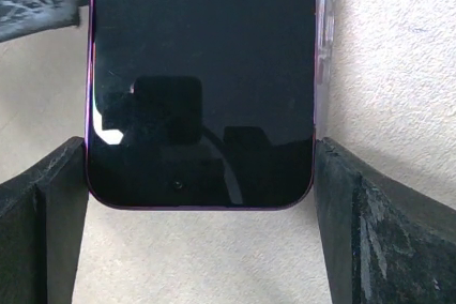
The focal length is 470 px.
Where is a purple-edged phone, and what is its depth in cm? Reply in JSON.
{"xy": [200, 130], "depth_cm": 14.2}
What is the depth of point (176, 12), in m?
0.142
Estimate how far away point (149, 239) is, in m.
0.209
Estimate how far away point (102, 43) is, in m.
0.140
